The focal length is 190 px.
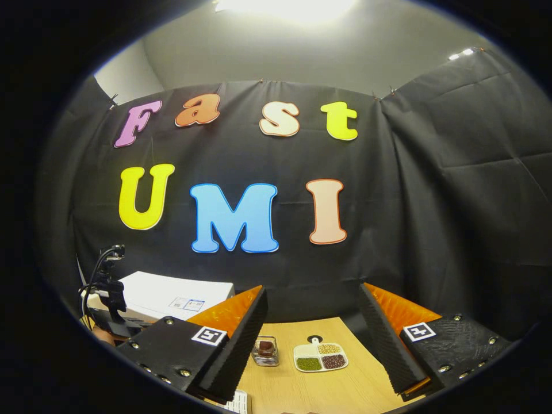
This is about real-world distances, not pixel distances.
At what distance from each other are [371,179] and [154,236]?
1.002 m

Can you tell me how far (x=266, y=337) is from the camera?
42.8cm

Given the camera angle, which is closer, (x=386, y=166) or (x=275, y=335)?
(x=275, y=335)

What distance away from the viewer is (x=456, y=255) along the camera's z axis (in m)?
0.376

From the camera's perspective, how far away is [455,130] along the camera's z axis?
1.230 ft

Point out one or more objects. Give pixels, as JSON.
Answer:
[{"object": "tabletop", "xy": [314, 391]}, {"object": "small glass dish", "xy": [265, 352]}]

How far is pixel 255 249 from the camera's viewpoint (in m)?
0.682

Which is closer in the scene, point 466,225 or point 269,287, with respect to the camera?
point 466,225

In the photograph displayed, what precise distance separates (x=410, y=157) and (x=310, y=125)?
509mm

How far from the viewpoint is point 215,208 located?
0.688 m

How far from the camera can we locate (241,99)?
768 mm

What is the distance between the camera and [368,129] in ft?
2.745

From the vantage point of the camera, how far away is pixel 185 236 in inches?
25.93

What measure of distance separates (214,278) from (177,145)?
2.104 feet

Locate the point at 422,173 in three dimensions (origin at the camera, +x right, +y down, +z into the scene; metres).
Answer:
(0.602, -0.165, 0.578)

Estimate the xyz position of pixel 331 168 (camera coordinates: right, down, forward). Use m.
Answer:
(0.241, -0.195, 0.775)

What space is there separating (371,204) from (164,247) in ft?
3.016

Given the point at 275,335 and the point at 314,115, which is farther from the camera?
the point at 314,115
